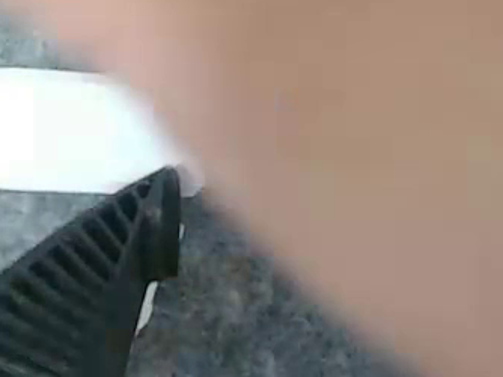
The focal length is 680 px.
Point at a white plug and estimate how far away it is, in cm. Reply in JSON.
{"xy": [21, 125], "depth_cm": 13.7}
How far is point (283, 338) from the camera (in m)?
0.144
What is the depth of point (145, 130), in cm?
14.1
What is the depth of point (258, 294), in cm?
14.5
